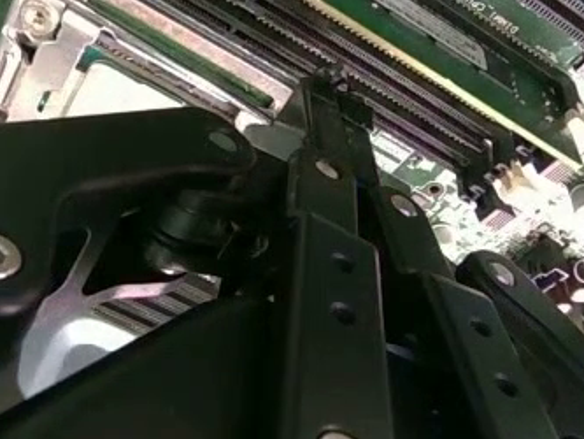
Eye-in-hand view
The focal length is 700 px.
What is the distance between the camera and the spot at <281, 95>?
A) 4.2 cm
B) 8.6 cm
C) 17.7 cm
C)
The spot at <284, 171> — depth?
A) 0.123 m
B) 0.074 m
A)
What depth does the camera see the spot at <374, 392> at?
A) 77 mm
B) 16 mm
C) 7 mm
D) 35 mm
A)
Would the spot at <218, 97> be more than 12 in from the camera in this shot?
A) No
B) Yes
A)
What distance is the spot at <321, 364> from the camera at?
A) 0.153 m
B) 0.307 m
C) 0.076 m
C)
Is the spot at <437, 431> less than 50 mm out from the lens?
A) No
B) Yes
A)
